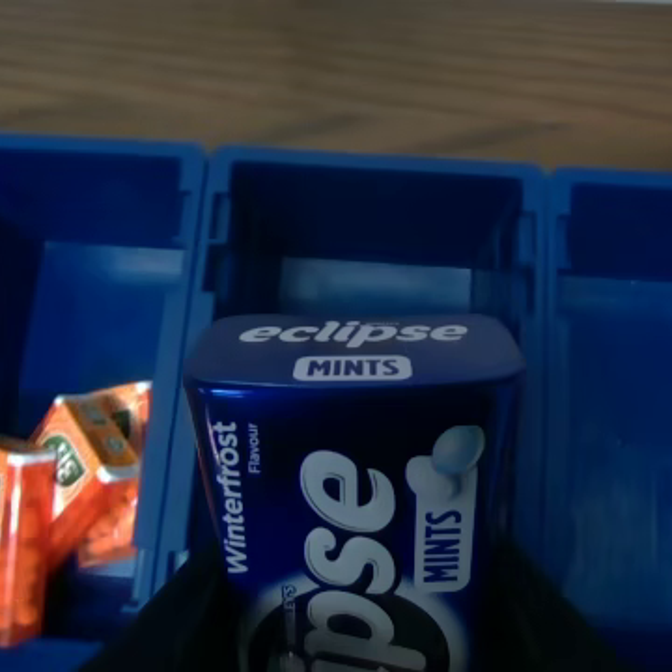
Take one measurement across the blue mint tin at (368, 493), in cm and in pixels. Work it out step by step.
Physical span: about 3.3 cm
Edge pixels: (208, 493), (506, 493)
Span in pixels = 506 - 208 = 298 px
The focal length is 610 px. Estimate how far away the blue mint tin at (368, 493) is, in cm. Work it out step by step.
Distance from the camera = focal length * physical span / span in pixels = 610 * 3.3 / 298 = 6.8 cm
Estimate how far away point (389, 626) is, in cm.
7.0
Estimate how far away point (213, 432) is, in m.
0.064
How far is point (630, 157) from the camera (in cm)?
27.0
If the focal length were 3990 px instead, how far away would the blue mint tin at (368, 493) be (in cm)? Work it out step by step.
Distance from the camera = focal length * physical span / span in pixels = 3990 * 3.3 / 298 = 44.2 cm
